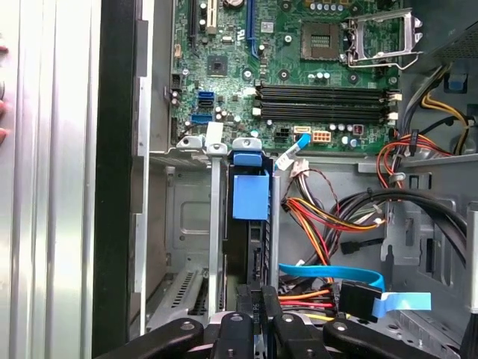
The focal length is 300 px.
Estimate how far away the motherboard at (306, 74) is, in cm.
32.4
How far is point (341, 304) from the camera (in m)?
0.135
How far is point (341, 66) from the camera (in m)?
0.317
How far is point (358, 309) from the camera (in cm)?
13.1
